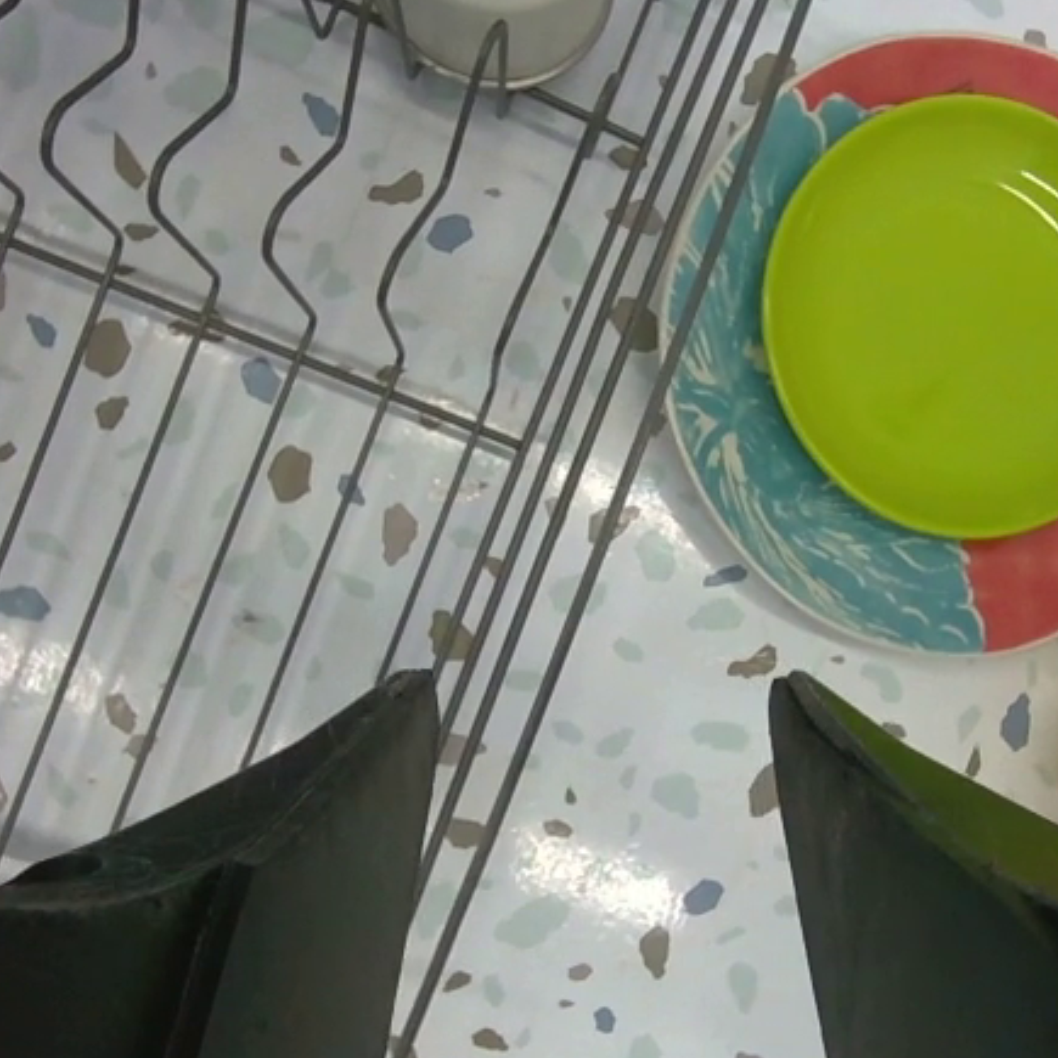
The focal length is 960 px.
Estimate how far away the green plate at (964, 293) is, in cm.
33.0
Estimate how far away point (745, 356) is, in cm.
33.2
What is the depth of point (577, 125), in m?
0.334
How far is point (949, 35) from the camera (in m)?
0.324
